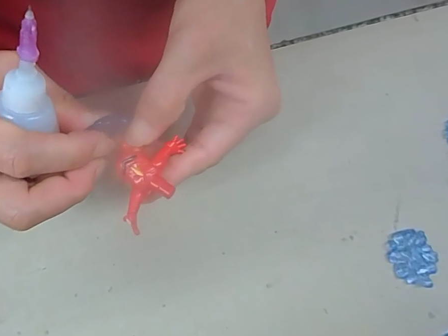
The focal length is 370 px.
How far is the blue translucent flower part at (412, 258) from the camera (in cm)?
25.8
